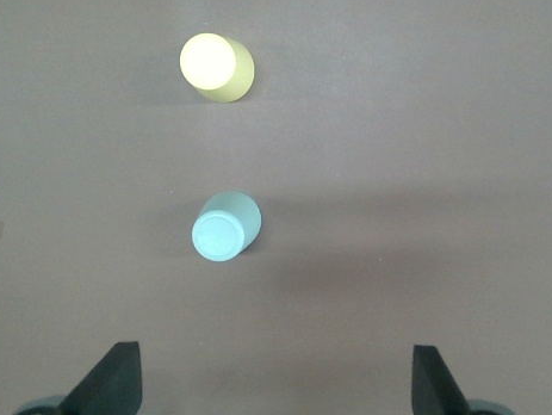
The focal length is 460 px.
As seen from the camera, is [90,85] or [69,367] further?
[69,367]

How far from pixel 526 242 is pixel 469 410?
511 millimetres

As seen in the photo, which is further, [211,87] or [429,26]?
[429,26]

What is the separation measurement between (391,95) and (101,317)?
463mm

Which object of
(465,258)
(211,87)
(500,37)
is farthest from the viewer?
(465,258)

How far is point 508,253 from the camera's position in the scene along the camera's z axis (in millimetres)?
556

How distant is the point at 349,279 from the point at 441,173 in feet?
0.57

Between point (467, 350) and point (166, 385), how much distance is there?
39.8 centimetres

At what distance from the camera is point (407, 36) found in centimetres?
52.1

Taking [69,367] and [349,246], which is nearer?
[349,246]

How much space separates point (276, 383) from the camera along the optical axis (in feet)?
2.02

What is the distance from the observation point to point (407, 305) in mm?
580

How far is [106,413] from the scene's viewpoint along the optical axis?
5.16 inches

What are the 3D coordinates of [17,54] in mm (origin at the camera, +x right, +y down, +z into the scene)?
(-310, -185, 568)

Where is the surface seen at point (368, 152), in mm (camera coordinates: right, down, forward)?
(113, -67, 550)

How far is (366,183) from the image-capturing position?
557mm

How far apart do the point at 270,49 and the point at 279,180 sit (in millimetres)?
157

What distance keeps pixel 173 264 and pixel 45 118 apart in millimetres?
236

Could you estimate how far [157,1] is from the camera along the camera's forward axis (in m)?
0.54

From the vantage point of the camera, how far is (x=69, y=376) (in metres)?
0.64

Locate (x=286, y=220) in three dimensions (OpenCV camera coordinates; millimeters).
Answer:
(14, 15, 575)

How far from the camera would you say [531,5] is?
50.1 centimetres

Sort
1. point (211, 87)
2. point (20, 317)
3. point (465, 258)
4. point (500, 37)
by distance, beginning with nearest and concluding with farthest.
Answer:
point (211, 87) < point (500, 37) < point (465, 258) < point (20, 317)
